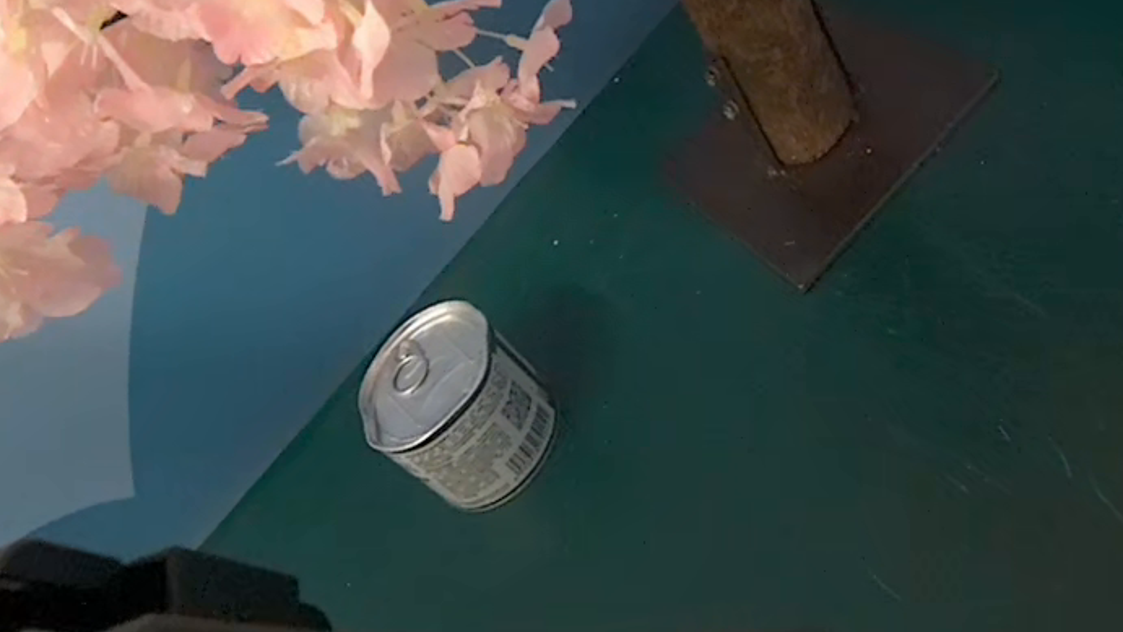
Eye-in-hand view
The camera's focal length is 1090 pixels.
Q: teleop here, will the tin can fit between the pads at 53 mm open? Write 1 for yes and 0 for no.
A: 0
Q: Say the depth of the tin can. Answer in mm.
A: The image puts the tin can at a depth of 504 mm.
